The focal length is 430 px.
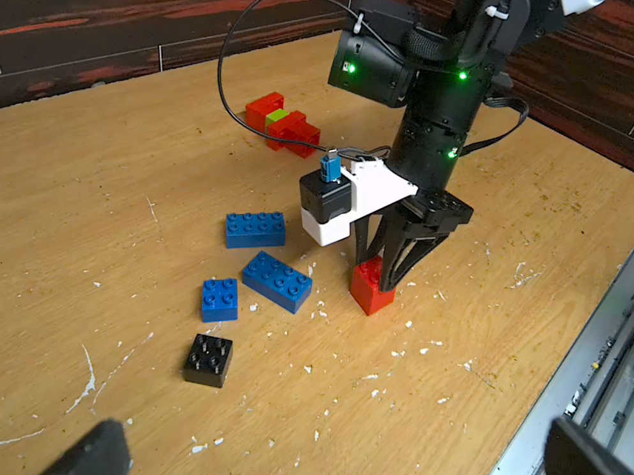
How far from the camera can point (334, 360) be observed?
15.76 inches

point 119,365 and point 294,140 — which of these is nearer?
point 119,365

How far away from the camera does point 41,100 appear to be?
0.593 metres

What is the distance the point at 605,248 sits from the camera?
1.805 feet

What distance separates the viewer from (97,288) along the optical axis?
417mm

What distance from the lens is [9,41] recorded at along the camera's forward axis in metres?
0.540

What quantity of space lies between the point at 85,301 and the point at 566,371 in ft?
1.509

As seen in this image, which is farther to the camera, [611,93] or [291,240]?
[611,93]

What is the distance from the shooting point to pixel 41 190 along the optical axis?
48.7 centimetres

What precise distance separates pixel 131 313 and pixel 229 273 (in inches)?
3.81

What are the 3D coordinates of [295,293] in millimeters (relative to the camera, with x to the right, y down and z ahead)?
(-20, 49, 416)

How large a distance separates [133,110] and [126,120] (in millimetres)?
25

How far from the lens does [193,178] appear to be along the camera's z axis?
53.5cm

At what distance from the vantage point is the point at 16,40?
545 millimetres

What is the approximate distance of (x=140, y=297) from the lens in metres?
0.416

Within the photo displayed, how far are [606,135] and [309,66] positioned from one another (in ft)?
1.750

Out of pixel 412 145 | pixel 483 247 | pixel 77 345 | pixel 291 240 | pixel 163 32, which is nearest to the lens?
pixel 412 145

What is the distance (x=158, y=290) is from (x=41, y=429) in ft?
0.436

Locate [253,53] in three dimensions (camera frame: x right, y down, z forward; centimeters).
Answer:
(-11.9, -32.9, 78.6)

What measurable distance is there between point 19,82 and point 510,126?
2.502 feet

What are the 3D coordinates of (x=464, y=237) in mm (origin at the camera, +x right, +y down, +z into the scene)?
(184, -2, 531)

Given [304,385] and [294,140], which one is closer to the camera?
[304,385]

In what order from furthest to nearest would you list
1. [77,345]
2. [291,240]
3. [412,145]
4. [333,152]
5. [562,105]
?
[562,105]
[291,240]
[77,345]
[412,145]
[333,152]
